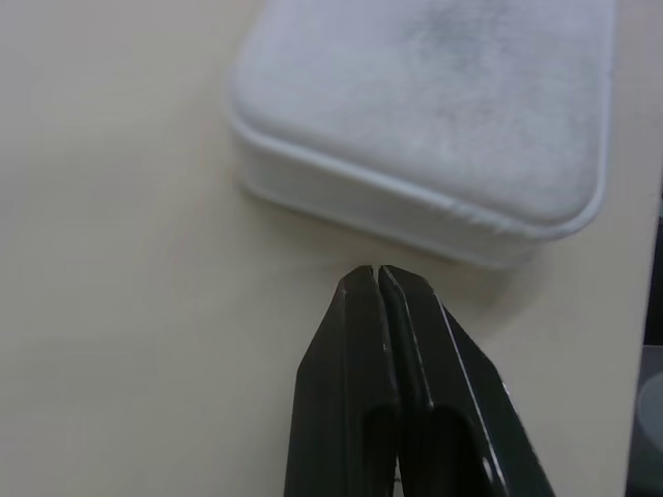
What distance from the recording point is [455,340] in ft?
0.214

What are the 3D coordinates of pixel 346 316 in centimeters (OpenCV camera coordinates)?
(0.2, 1.1, 6.6)

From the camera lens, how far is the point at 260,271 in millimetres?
101

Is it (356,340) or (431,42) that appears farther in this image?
(431,42)

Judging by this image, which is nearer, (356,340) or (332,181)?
(356,340)

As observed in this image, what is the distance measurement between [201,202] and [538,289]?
0.297 feet

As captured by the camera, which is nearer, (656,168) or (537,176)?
(537,176)

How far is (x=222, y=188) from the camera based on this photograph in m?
0.108

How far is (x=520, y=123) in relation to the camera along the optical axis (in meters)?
0.085

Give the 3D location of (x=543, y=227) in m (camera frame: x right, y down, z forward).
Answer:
(0.042, -0.005, 0.081)

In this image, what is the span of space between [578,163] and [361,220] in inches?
1.88

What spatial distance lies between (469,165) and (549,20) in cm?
4.9

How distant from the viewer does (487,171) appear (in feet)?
0.262

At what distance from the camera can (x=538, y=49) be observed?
0.093 meters

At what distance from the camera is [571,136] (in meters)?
0.086

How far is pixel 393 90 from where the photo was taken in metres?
0.084

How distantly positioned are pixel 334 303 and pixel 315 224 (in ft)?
0.122
